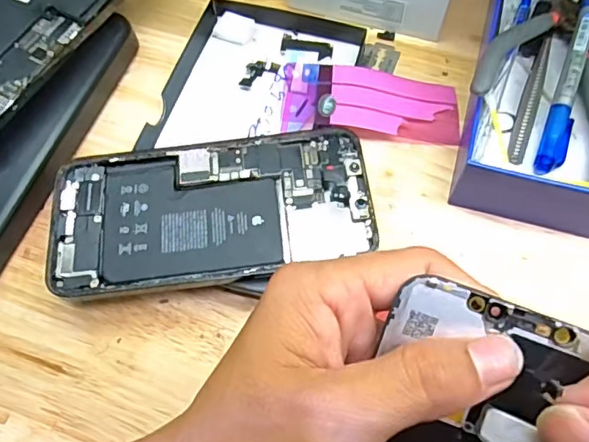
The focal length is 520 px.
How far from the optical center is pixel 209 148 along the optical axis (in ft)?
0.918

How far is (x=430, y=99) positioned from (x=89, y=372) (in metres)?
0.236

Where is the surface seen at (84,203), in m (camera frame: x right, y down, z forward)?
(-0.108, -0.009, 0.270)

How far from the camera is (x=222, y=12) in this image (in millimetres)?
336

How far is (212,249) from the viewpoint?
255mm

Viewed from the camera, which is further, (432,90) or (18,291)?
(432,90)

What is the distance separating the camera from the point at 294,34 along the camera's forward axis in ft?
1.097

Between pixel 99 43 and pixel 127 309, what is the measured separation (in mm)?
157

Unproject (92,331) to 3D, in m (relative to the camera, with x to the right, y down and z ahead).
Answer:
(-0.102, 0.056, 0.264)

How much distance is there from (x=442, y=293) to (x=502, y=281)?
0.116m

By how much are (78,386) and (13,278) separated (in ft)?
0.230

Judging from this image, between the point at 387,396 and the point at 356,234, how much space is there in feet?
0.404

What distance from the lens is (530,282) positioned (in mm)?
266

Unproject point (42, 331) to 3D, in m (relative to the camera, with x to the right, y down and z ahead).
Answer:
(-0.127, 0.056, 0.264)

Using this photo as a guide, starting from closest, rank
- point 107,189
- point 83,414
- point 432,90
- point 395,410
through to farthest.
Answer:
1. point 395,410
2. point 83,414
3. point 107,189
4. point 432,90

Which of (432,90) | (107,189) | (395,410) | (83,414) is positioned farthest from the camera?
(432,90)

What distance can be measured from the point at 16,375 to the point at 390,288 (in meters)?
0.197

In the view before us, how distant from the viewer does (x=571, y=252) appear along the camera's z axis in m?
0.271

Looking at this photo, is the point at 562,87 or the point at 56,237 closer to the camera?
the point at 56,237

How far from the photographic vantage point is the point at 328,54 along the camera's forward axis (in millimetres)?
325

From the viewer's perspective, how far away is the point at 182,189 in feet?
0.883

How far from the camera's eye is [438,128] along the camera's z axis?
11.97 inches

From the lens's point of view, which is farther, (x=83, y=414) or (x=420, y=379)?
(x=83, y=414)
